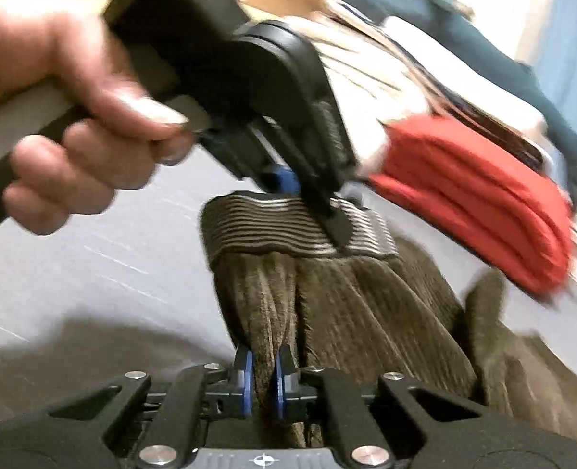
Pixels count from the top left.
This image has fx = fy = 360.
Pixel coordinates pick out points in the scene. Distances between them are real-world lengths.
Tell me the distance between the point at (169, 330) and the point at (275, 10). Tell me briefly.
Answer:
They're about 121.2 centimetres apart.
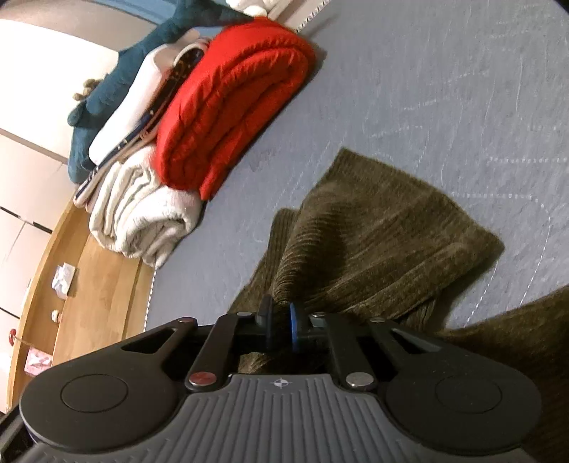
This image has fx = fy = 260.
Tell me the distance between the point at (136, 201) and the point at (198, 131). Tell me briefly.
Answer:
They're about 42.5 centimetres apart.
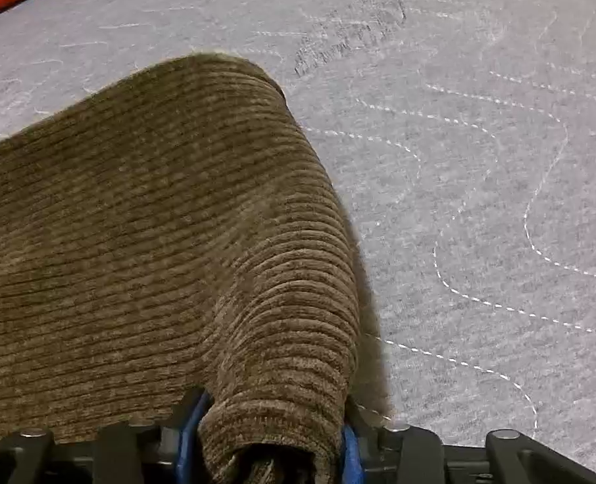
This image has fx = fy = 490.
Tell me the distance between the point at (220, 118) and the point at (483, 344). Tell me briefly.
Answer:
They're about 14.0 centimetres apart.
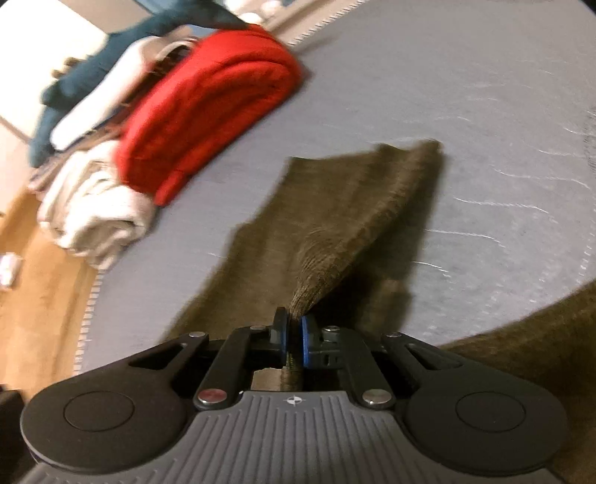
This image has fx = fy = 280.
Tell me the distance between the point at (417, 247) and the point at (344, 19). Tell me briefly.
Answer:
They're about 101.6 centimetres apart.
